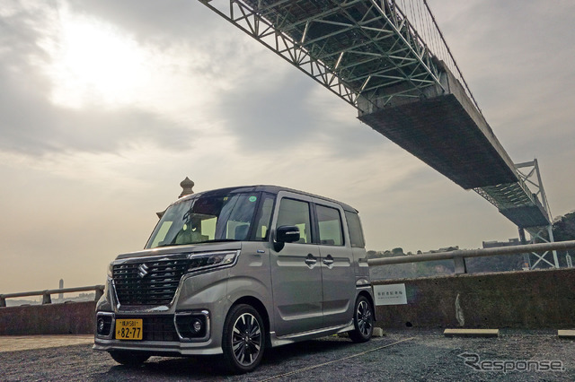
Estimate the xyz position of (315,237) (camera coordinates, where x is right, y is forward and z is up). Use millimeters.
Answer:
(353, 5652, -577)

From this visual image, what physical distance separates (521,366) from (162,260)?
3488 mm

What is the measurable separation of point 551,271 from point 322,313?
12.2 feet

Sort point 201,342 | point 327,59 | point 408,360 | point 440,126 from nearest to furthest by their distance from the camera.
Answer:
1. point 201,342
2. point 408,360
3. point 327,59
4. point 440,126

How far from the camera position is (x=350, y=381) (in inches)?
146

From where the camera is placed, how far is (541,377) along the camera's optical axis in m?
3.70

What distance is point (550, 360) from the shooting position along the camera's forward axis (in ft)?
14.5

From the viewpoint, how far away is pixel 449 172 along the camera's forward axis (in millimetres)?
51594

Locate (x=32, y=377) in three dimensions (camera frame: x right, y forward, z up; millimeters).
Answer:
(-2505, 4461, -1842)

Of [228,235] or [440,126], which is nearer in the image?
[228,235]

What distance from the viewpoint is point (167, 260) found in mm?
4242

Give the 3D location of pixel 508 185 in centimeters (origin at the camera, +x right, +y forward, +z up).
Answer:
(2802, 5762, 74)

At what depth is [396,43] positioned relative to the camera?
2509cm

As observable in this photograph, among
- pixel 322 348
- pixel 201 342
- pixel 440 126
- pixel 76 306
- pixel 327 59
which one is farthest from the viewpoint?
pixel 440 126

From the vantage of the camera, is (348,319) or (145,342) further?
(348,319)

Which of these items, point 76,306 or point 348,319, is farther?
point 76,306

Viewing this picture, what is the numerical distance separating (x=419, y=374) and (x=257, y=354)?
1475 mm

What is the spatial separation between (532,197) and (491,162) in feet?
82.8

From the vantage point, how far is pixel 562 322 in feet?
21.1

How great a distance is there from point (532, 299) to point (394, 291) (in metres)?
2.08

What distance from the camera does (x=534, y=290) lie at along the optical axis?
6707 millimetres

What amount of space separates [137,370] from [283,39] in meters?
20.7

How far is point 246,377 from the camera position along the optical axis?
4.00m
